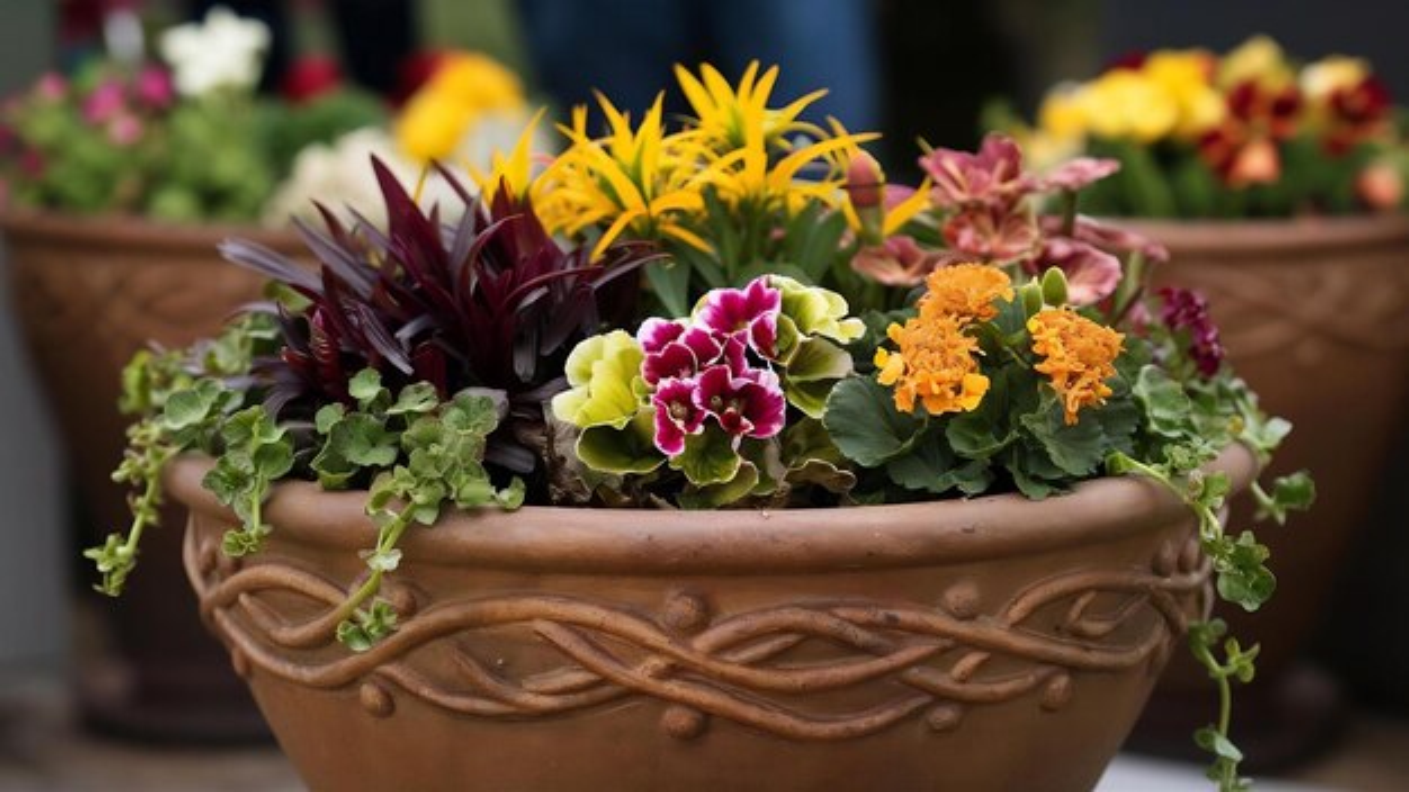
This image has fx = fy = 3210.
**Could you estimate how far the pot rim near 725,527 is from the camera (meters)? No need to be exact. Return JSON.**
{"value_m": 1.2}

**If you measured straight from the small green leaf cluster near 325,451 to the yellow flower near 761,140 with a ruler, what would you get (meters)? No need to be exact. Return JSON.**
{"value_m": 0.2}

